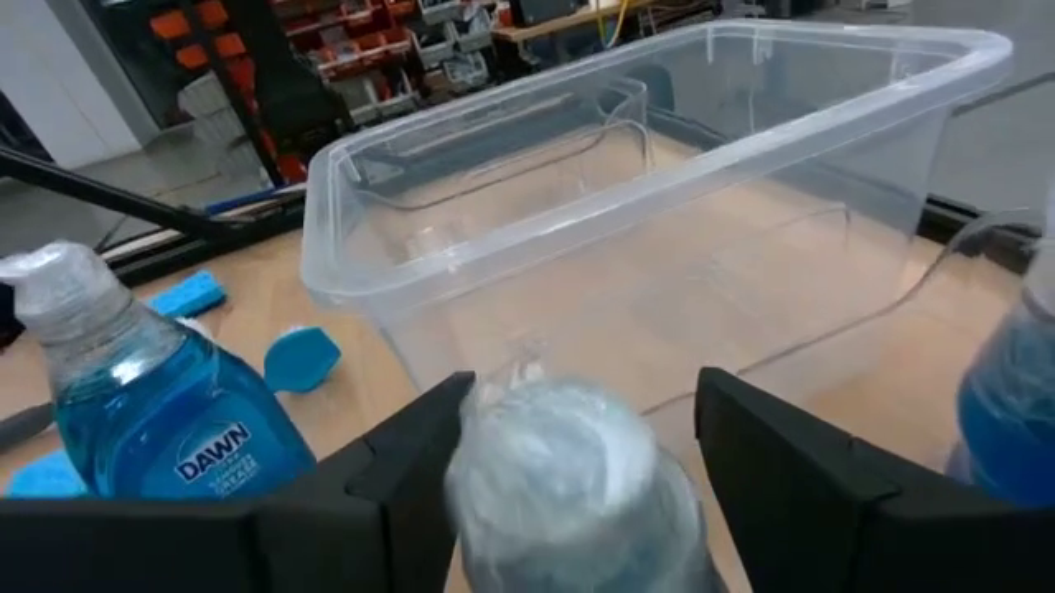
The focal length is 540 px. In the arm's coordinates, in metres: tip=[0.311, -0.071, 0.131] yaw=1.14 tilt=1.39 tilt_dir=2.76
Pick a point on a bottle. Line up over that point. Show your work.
Bottle: pixel (142, 437)
Spot straight below the gripper: below the picture
Gap right in the picture ≈ -0.177 m
Gap up in the picture ≈ 0.064 m
Picture right, in the arm's axes = (cos(yaw), sin(yaw)) = (cos(1.14), sin(1.14)) = (0.418, 0.909)
Picture up, in the arm's axes = (-sin(yaw), cos(yaw)) = (-0.909, 0.418)
Move = gap right × picture right + gap up × picture up = -0.177 × (0.418, 0.909) + 0.064 × (-0.909, 0.418) = (-0.132, -0.134) m
Goal = tip + move = (0.311, -0.071) + (-0.132, -0.134) = (0.179, -0.205) m
Length of the move = √((-0.132)² + (-0.134)²) = 0.188 m
Lined up before moving (within 0.02 m)? 0.188 ≥ 0.02, so no
